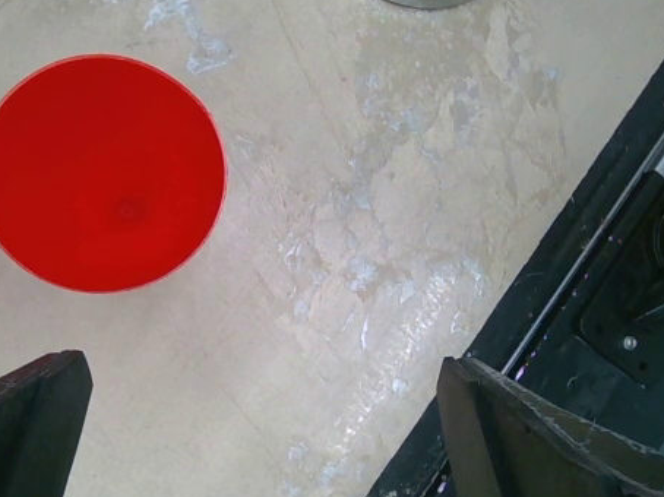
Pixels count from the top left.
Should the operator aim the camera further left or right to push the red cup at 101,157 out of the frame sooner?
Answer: Right
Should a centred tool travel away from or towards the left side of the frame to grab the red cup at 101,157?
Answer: Towards
